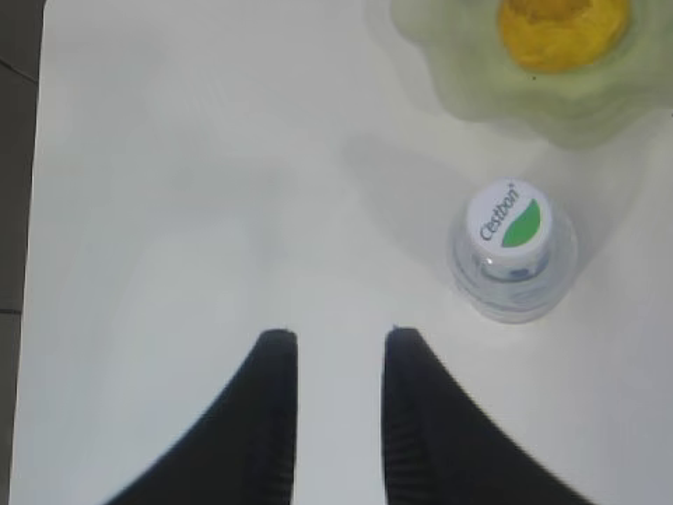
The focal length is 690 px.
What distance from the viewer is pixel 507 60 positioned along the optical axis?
446mm

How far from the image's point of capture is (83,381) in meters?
0.497

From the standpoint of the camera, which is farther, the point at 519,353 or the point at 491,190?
the point at 519,353

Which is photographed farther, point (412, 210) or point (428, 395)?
point (412, 210)

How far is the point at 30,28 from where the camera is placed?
119.5 cm

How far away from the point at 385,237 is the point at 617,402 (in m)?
0.166

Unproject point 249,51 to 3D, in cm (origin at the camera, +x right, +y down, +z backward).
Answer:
(-6.5, -15.1, -50.5)

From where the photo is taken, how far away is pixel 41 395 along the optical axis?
50.4cm

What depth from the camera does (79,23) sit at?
55.2 centimetres

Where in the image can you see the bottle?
(509, 237)

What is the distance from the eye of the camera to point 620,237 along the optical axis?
0.416 m

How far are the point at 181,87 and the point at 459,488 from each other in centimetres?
48.4

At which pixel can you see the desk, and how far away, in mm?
[200,165], 500 mm

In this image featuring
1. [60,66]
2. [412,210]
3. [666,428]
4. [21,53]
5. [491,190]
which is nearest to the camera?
[491,190]

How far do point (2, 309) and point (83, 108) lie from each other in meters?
0.686

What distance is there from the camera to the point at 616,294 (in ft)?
1.353

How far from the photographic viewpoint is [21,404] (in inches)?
19.99

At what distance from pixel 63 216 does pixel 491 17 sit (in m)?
0.346

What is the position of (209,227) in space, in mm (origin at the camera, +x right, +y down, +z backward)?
(-91, -18, -490)
